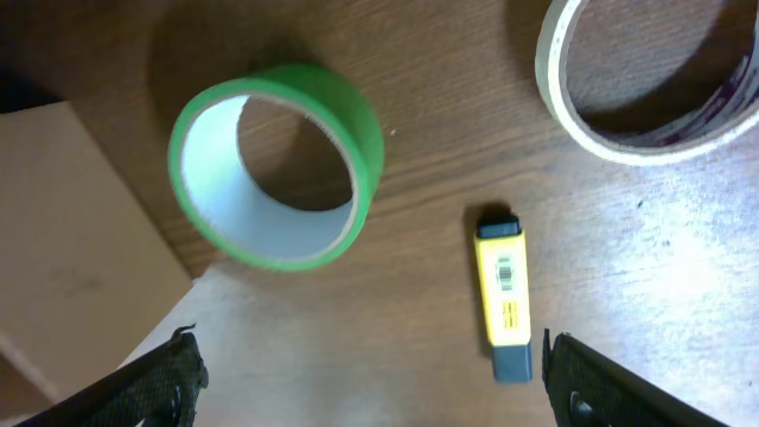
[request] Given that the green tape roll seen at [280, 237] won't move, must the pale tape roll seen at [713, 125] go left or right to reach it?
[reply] left
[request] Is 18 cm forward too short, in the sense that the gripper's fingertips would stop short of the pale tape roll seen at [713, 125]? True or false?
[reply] false
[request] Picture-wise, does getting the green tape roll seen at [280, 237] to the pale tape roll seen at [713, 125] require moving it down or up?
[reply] up
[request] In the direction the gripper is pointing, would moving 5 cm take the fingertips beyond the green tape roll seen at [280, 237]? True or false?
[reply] false
